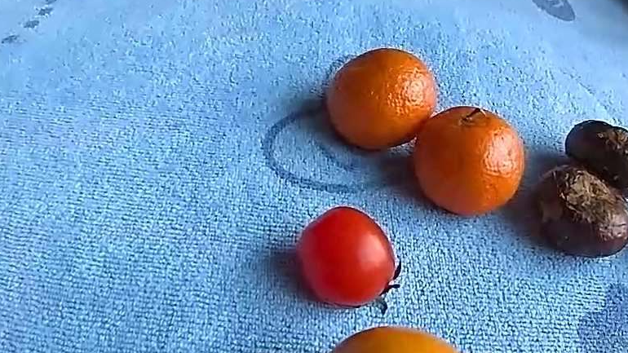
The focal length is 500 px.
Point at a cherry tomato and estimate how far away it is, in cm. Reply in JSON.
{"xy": [344, 251], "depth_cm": 13.1}
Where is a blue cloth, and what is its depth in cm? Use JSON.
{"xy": [13, 258], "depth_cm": 12.2}
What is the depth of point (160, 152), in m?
0.16
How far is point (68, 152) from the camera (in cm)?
15.0
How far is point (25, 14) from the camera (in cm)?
18.5
